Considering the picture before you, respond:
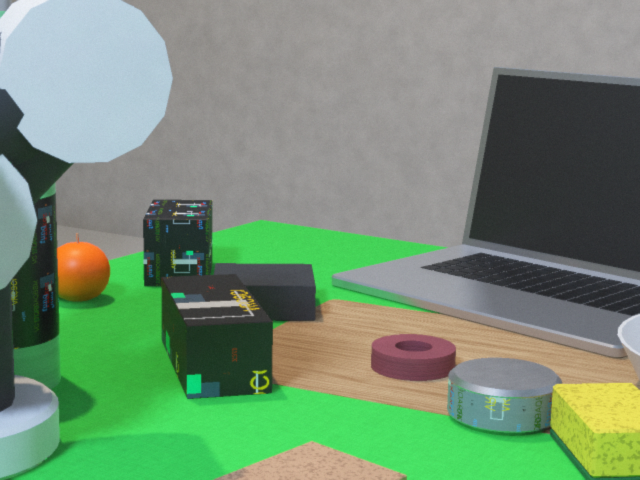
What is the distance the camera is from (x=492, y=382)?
89.0 centimetres

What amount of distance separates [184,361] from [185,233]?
0.342 meters

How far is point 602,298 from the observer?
48.09 inches

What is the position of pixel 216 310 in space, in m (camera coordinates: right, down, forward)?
(-0.084, 0.057, 0.977)

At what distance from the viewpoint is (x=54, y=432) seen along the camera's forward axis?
0.827 meters

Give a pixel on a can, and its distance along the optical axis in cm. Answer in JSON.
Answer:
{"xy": [502, 396], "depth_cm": 87.2}

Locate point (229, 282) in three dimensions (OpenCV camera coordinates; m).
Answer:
(-0.080, 0.038, 1.067)

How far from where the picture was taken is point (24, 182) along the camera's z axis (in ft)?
2.482

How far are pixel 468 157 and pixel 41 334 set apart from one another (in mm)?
3101

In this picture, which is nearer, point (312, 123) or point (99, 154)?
point (99, 154)

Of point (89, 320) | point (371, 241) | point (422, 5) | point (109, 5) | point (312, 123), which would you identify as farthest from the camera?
point (312, 123)

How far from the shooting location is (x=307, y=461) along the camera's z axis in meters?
0.768

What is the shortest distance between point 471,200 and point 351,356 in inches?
17.98

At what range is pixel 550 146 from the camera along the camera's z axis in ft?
4.569

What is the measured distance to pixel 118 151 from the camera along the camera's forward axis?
2.533 feet

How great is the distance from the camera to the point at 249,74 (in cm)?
430.9

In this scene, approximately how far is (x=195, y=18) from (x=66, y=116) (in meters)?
3.708

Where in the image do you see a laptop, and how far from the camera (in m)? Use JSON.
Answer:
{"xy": [540, 217], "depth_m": 1.394}

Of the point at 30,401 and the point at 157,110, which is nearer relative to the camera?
the point at 157,110
